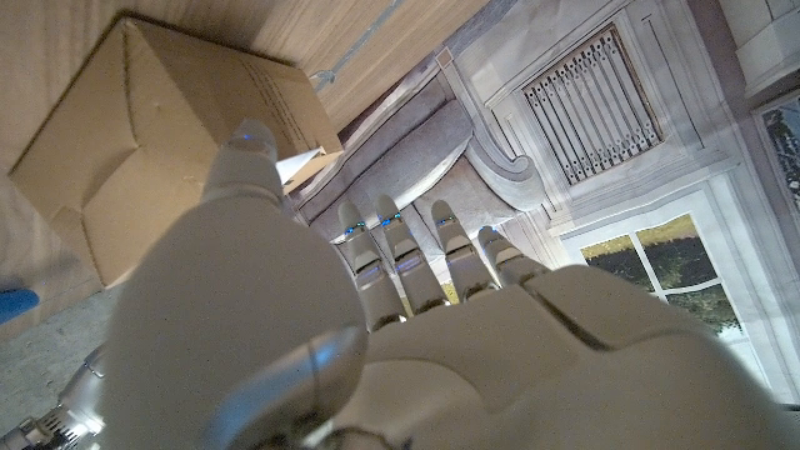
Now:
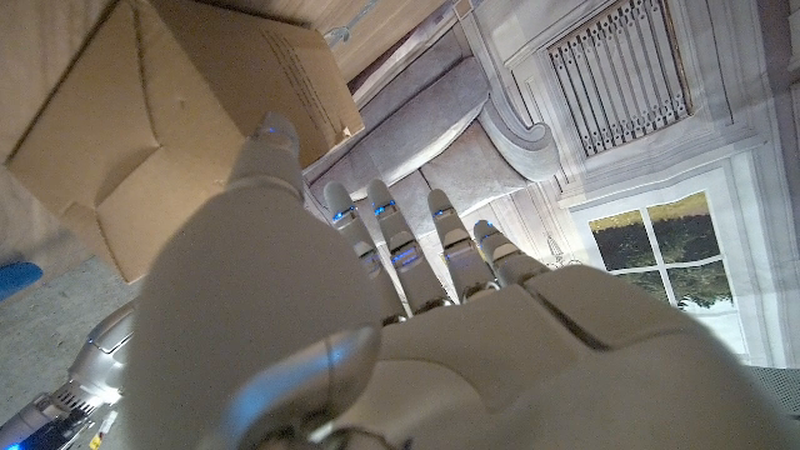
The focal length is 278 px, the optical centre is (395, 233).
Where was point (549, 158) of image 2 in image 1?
[534, 187]
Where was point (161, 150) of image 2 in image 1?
[140, 151]
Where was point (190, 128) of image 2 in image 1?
[164, 129]
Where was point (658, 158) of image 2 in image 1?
[638, 183]
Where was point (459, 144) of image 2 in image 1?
[448, 178]
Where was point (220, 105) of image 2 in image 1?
[191, 109]
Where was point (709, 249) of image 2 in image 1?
[705, 272]
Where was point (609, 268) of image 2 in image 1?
hidden
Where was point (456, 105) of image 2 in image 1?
[444, 142]
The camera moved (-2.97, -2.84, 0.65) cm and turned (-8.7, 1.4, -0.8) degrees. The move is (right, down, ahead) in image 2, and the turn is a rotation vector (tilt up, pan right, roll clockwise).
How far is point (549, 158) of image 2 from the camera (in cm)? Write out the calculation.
In image 1: (534, 187)
Lens distortion: small
Corrected for the turn = (534, 187) rotated by (8.7, -1.4, 0.8) degrees = (531, 145)
Parallax in x = 531 − 549 = -18 px
Pixels from centre = 531 − 395 = 136 px
Depth = (focal length × move right − pixels from centre × move ahead) / parallax = (278 × (-2.97) − 136 × 0.65) / (-18) = (-825.66 − 88.4) / (-18) = -914.06 / (-18) = 50.8 cm
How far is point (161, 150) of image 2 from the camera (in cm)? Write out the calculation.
In image 1: (140, 151)
Lens distortion: small
Corrected for the turn = (140, 151) rotated by (8.7, -1.4, 0.8) degrees = (112, 96)
Parallax in y = 96 − 150 = -54 px
Pixels from centre = 96 − 233 = -137 px
Depth = (focal length × move down − pixels from centre × move ahead) / parallax = (278 × (-2.84) − (-137) × 0.65) / (-54) = (-789.52 − (-89.05)) / (-54) = -700.47 / (-54) = 13.0 cm
